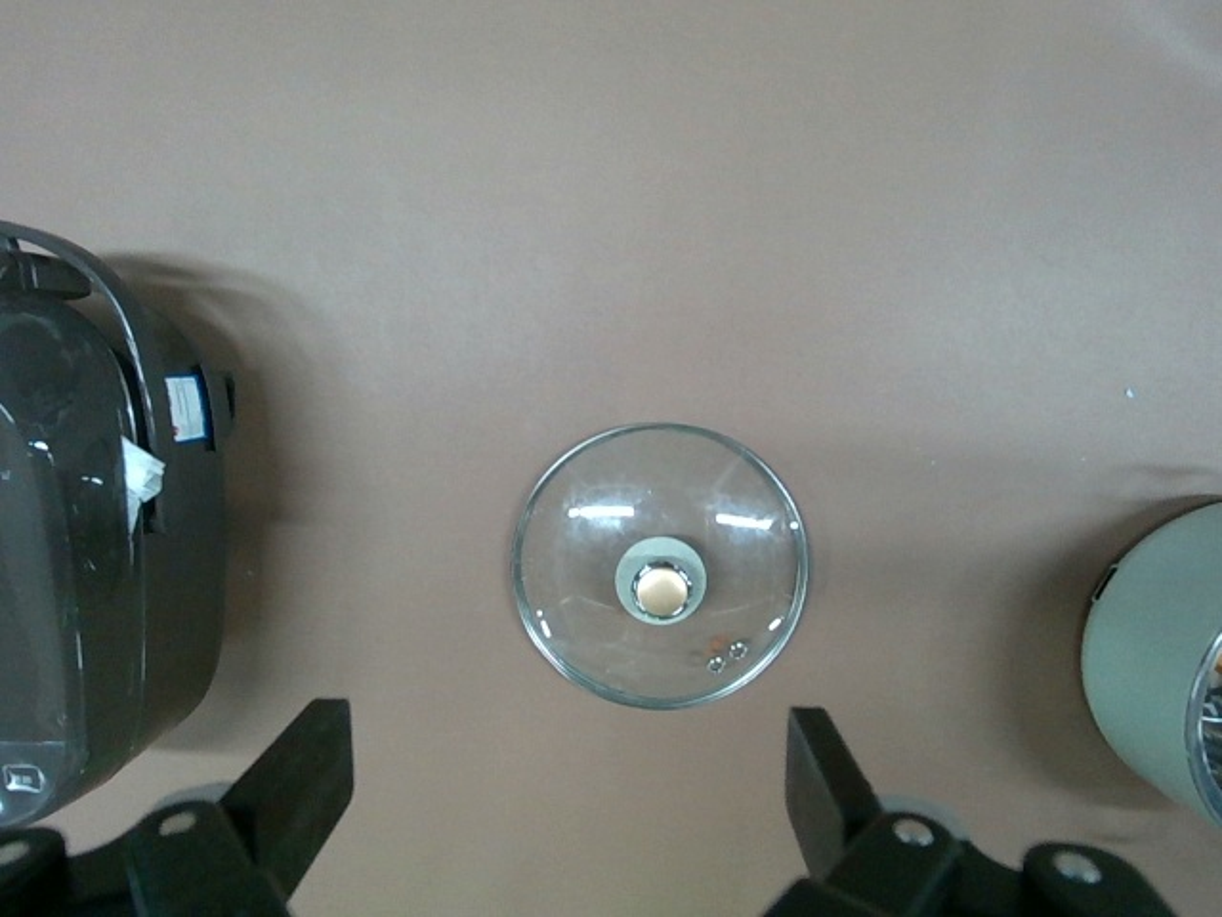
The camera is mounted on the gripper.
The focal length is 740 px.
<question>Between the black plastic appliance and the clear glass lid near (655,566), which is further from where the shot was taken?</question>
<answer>clear glass lid</answer>
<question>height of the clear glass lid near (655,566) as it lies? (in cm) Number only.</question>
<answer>5.3</answer>
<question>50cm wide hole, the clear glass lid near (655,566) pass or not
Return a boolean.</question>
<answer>true</answer>
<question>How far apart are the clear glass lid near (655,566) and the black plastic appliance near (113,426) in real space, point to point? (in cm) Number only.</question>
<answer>37.4</answer>
